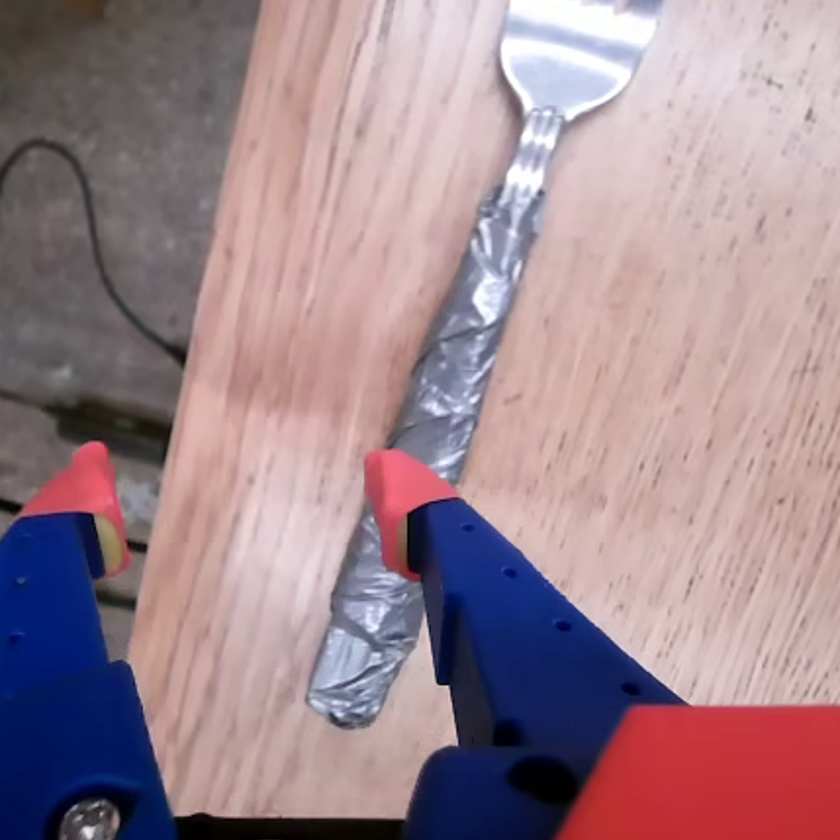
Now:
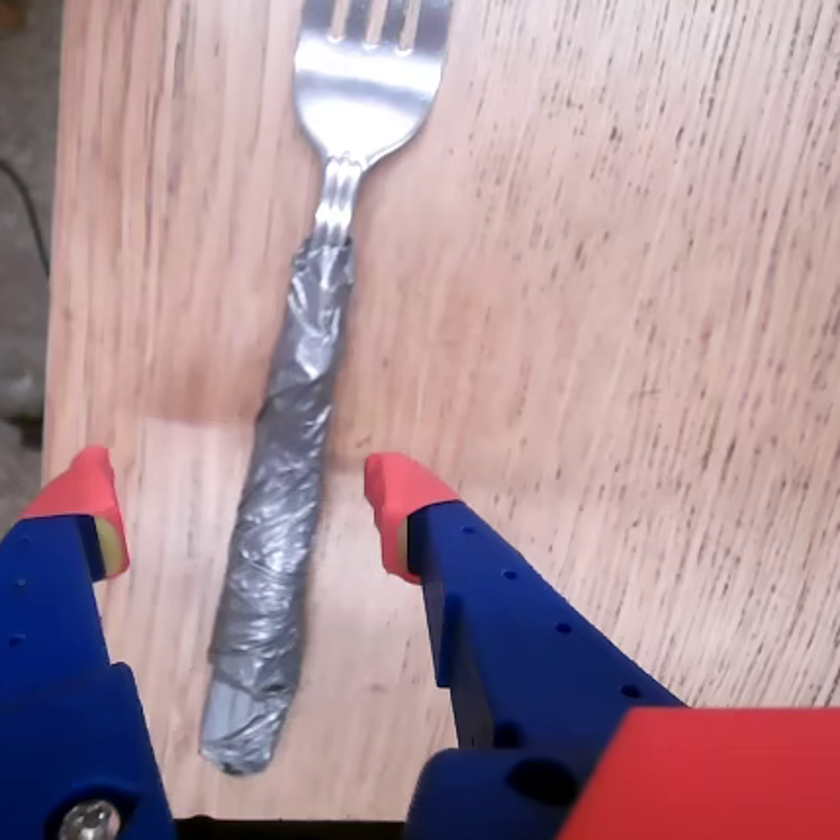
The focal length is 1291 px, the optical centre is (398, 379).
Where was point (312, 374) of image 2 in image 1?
moved
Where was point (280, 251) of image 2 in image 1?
moved
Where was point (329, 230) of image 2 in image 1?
moved
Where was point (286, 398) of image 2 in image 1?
moved
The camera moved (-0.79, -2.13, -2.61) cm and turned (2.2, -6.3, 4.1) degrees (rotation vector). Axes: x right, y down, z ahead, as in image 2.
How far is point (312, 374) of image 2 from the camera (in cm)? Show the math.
In image 1: it moved, so can't triangulate
Depth ≈ 21.0 cm
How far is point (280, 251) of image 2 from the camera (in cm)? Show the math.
In image 1: it moved, so can't triangulate
Depth ≈ 21.6 cm
